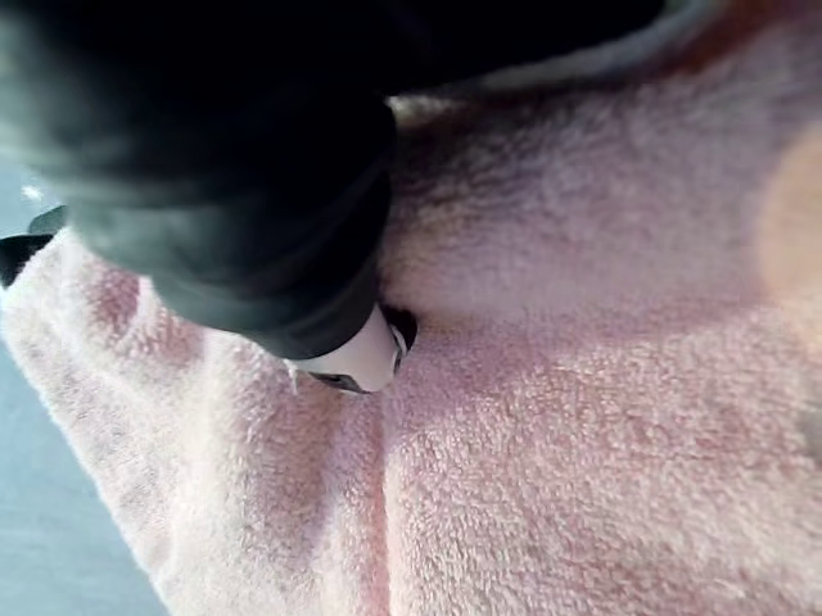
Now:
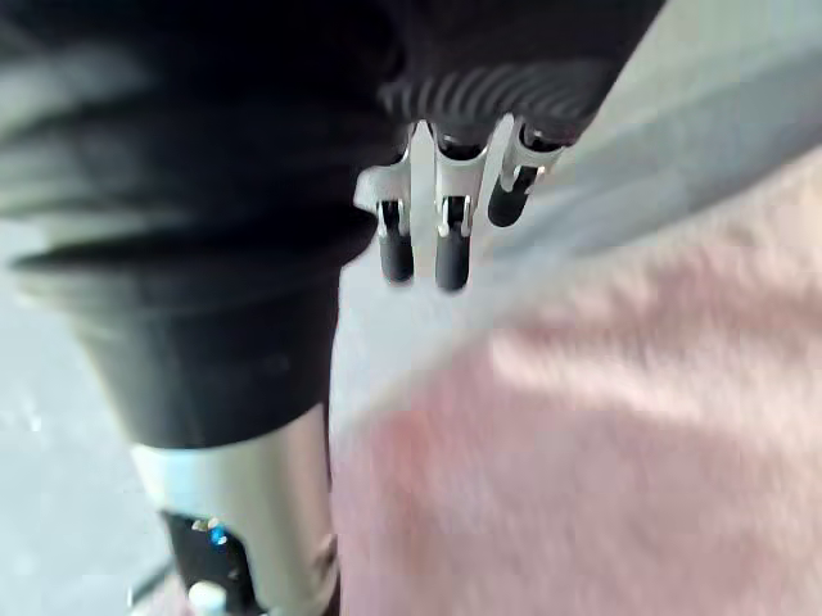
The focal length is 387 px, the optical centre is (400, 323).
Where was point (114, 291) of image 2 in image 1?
moved
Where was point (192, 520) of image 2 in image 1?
moved
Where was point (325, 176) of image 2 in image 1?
on the gripper
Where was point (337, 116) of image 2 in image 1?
on the gripper
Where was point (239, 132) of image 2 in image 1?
on the gripper
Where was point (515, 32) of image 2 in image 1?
on the gripper
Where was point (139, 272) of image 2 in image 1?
moved
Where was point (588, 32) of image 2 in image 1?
on the gripper
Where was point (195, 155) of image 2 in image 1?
on the gripper
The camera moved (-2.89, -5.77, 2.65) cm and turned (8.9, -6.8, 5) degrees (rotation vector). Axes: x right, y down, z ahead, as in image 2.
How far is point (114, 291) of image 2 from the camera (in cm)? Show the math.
Same point in image 1: it moved, so can't triangulate
Depth by eye ~ 5.0 cm
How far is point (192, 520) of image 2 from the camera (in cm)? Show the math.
Same point in image 1: it moved, so can't triangulate
Depth by eye ~ 6.5 cm
